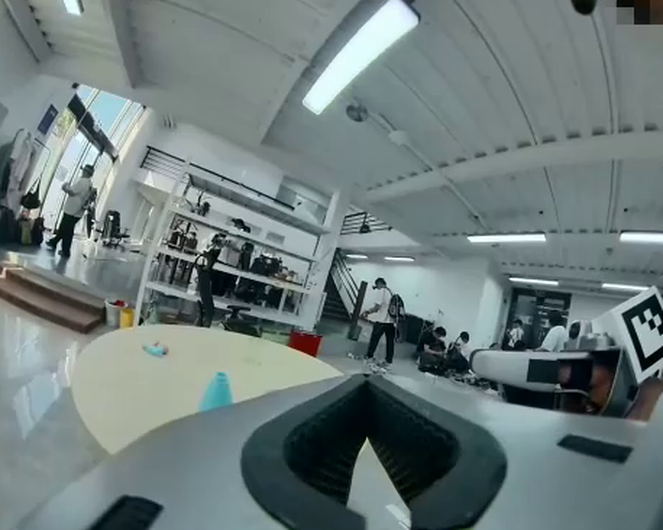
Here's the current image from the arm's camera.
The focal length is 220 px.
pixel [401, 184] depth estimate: 115.1 inches
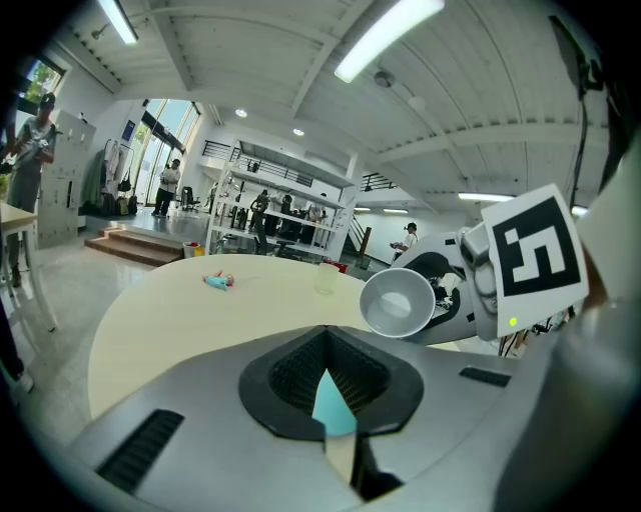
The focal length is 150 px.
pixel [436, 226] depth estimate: 164.7 inches
